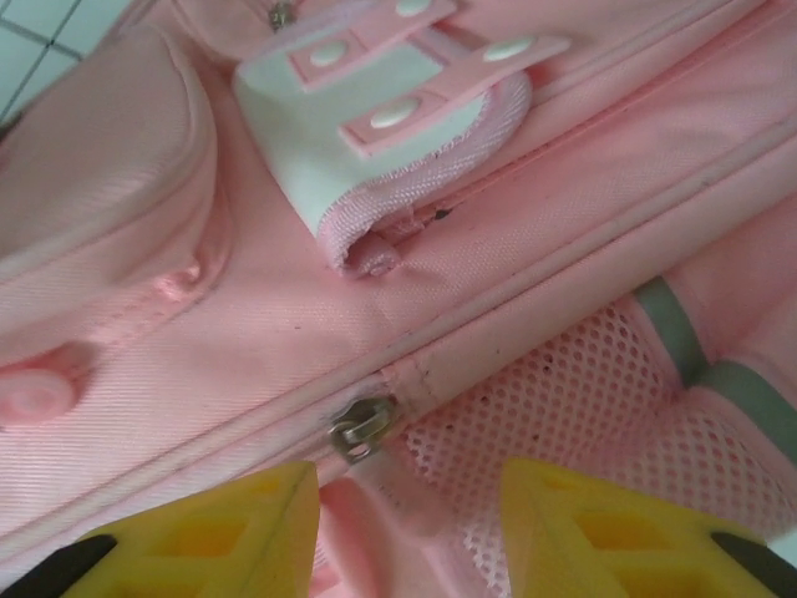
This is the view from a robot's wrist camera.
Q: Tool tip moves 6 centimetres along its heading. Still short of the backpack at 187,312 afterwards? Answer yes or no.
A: No.
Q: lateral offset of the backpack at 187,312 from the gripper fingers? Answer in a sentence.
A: Taken left-right from the claw, the backpack at 187,312 is located 5.4 centimetres left.
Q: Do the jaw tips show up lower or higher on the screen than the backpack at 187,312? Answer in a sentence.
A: The jaw tips are lower in the image.
